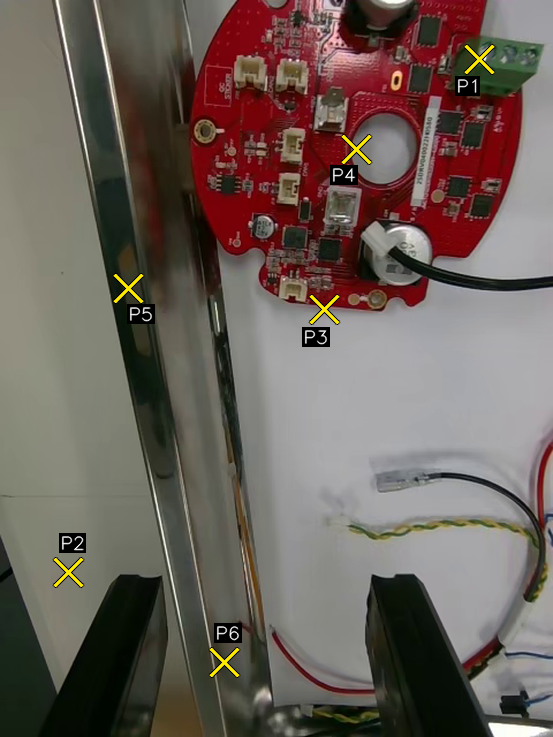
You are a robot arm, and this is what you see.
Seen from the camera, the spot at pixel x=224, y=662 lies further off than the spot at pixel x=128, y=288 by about 51 millimeters.
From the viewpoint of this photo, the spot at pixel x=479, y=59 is 105 millimeters away.
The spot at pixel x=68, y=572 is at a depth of 208 millimeters.
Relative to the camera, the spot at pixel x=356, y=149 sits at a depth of 129 millimeters.
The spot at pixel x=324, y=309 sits 147 millimeters from the camera.
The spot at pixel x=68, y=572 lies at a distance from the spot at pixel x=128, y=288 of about 153 millimeters.
